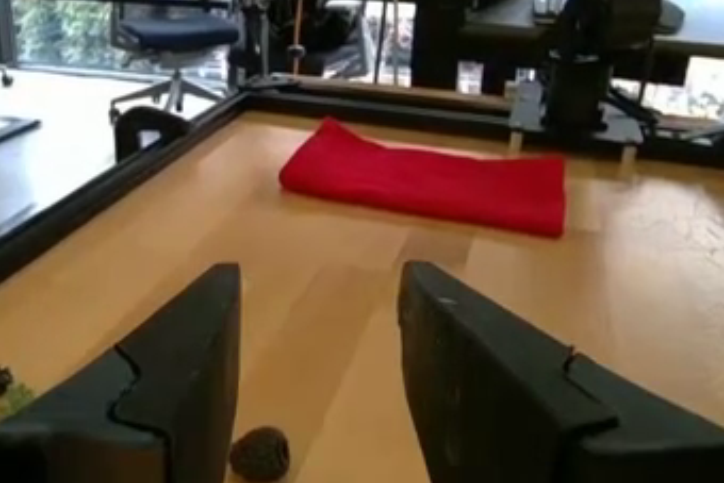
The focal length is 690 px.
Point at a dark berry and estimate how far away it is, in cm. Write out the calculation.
Location: (258, 456)
Edge pixels: (259, 428), (259, 481)
Size in pixels = 481 - 428 = 53 px
Physical size ≈ 2.3 cm
Depth = focal length · physical size / size in pixels = 690 · 2.3 / 53 = 29.9 cm
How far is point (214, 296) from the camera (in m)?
0.090
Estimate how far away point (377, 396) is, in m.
0.373
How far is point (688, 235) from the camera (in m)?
0.545
